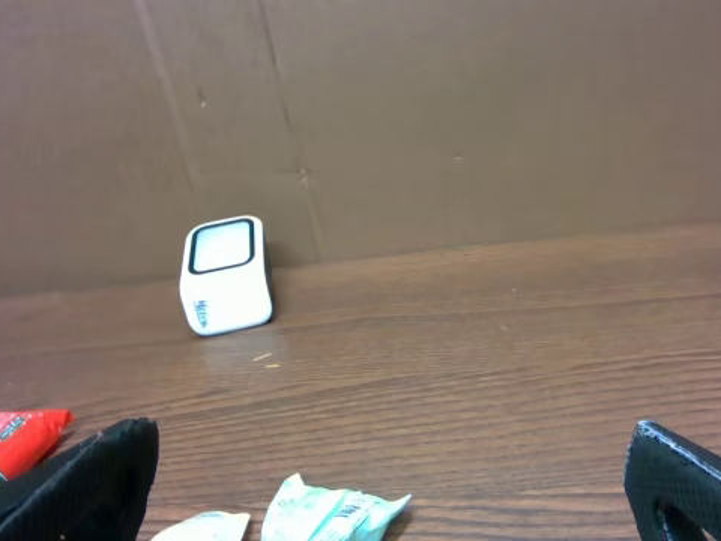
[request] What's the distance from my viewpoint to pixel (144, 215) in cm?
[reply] Its depth is about 67.0 cm.
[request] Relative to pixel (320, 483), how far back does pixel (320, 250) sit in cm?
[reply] 33.2 cm.
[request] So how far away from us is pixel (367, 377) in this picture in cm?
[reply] That's 41.8 cm.
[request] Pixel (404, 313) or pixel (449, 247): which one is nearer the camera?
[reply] Pixel (404, 313), I think.
